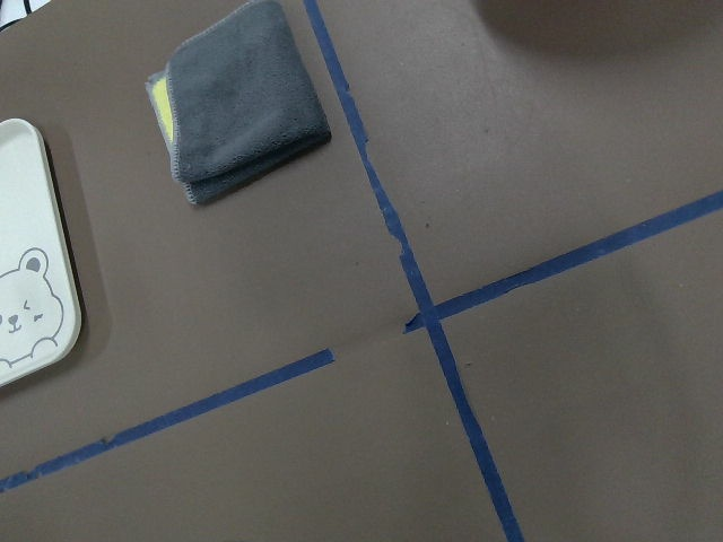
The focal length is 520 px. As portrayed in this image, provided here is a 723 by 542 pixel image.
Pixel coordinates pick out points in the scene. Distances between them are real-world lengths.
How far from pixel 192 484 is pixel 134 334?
4.77 inches

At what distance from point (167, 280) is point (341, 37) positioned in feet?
0.745

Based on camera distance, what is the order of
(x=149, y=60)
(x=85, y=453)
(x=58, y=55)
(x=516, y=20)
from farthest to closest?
1. (x=58, y=55)
2. (x=149, y=60)
3. (x=85, y=453)
4. (x=516, y=20)

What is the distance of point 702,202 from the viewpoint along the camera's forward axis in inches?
12.12

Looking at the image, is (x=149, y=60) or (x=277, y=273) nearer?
(x=277, y=273)

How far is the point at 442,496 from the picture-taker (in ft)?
1.064

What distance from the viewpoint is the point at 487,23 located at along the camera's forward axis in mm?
361

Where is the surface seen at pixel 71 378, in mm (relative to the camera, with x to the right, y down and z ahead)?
(-231, 87, 414)

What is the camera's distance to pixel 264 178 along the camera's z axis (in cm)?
39.2

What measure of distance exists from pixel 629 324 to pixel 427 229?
136 millimetres

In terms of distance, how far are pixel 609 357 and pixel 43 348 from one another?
0.422 metres

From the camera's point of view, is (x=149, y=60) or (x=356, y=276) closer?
(x=356, y=276)

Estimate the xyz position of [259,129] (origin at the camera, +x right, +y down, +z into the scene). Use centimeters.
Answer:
(-7.5, -10.2, 37.9)

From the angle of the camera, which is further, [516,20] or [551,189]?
[516,20]

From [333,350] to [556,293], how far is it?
149 mm

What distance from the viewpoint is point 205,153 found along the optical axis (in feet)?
1.275

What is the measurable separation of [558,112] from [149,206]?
0.312 meters

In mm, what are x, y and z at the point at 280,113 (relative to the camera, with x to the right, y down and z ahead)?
(-59, -113, 377)

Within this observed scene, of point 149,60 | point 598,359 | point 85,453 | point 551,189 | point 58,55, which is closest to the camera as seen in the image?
point 598,359

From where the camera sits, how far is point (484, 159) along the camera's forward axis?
34.7 centimetres

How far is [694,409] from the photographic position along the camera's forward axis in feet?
0.965

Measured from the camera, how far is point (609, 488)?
30.0 centimetres

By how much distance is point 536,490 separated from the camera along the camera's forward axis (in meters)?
0.310
